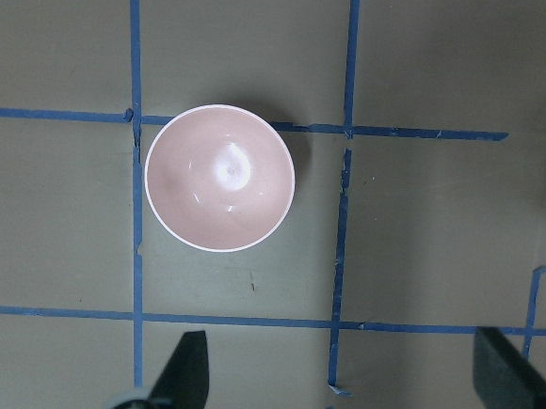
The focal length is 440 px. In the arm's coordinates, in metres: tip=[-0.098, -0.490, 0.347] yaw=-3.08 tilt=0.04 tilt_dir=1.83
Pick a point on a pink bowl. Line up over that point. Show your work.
Pink bowl: at (220, 173)
Spot straight below the gripper: (311, 188)
Offset right in the image ≈ -0.104 m
Offset up in the image ≈ 0.020 m
Image right, in the arm's axes = (cos(yaw), sin(yaw)) = (cos(-3.08), sin(-3.08)) = (-0.998, -0.062)
Image up, in the arm's axes = (-sin(yaw), cos(yaw)) = (0.062, -0.998)
Move = offset right × image right + offset up × image up = -0.104 × (-0.998, -0.062) + 0.020 × (0.062, -0.998) = (0.105, -0.014) m
Target = tip + move = (-0.098, -0.490) + (0.105, -0.014) = (0.007, -0.504) m
Length of the move = √(0.105² + (-0.014)²) = 0.106 m
Already lined up (within 0.02 m)? 0.106 ≥ 0.02, so no
